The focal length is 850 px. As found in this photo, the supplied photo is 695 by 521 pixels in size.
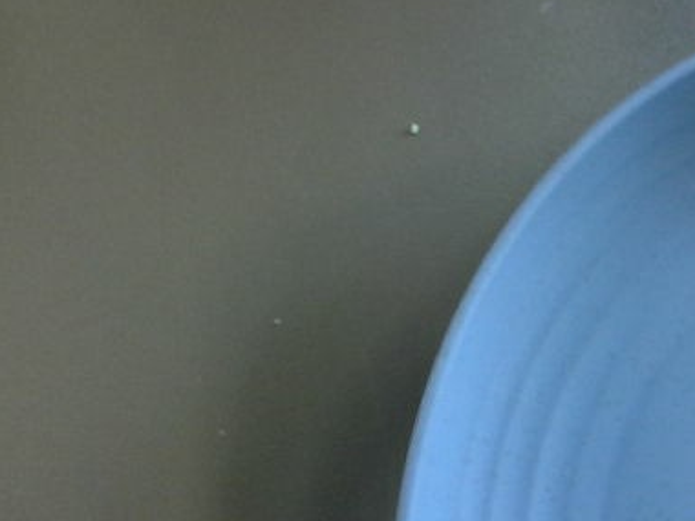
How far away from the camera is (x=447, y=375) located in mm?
145

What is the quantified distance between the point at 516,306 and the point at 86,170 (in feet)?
0.289

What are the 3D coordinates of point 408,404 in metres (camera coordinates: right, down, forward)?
(0.012, 0.029, 0.170)

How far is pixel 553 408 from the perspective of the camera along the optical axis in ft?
0.539

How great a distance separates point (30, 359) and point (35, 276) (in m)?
0.016

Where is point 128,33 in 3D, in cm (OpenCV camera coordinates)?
(-4.4, -4.6, 17.6)

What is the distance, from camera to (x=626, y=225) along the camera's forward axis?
164 mm

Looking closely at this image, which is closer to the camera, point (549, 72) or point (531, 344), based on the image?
point (531, 344)

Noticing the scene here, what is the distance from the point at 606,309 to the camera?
167 mm

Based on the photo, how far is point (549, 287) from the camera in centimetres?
15.8

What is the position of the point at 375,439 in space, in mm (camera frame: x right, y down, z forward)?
(6, 36, 168)

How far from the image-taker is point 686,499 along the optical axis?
169 millimetres

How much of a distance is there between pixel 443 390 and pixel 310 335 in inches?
1.40

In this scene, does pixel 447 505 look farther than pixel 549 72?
No

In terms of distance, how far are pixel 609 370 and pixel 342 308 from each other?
55mm

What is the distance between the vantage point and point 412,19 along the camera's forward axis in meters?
0.182

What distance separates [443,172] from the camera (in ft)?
0.584

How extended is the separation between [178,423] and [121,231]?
39 millimetres

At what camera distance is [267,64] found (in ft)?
0.584

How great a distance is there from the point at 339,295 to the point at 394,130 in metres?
0.037
